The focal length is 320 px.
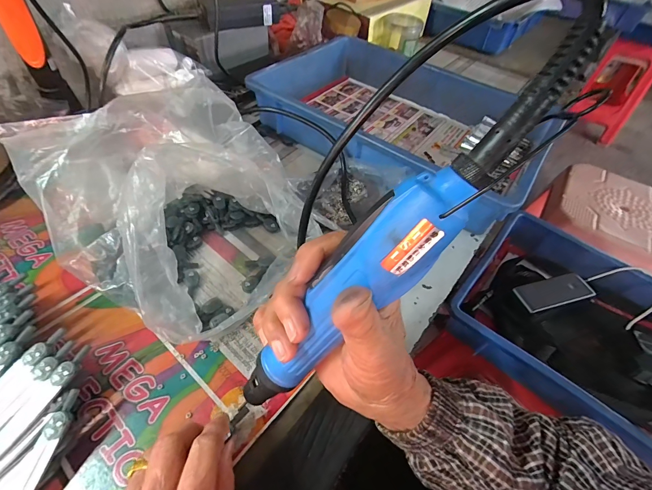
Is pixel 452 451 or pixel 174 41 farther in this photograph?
pixel 174 41

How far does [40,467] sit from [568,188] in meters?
1.069

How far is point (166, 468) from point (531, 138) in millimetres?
675

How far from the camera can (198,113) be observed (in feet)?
1.346

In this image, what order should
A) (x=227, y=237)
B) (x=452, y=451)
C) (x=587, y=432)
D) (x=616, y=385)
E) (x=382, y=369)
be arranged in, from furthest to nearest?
(x=616, y=385) > (x=227, y=237) > (x=587, y=432) > (x=452, y=451) > (x=382, y=369)

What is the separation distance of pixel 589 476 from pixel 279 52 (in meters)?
0.784

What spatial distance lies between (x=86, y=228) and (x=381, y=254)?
14.76 inches

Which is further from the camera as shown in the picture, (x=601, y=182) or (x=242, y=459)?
(x=601, y=182)

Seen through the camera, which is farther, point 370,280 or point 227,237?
point 227,237

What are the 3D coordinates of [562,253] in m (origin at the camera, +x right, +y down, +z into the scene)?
(0.428, 0.016, 0.586)

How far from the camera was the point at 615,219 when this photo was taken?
76.2cm

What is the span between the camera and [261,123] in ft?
1.841

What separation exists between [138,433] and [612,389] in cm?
59.4

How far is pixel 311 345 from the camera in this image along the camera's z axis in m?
0.189

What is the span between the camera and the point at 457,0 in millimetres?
890

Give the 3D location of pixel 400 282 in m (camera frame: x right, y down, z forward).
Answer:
(0.037, 0.018, 0.159)

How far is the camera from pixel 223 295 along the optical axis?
0.352 metres

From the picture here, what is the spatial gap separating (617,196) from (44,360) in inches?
45.20

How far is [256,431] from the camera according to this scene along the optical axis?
0.270 metres

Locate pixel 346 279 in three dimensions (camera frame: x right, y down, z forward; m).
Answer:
(0.011, 0.018, 0.167)

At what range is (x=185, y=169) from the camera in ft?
1.088

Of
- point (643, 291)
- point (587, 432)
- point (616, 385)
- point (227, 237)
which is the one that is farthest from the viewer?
point (643, 291)

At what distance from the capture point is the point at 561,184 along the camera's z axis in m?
0.864
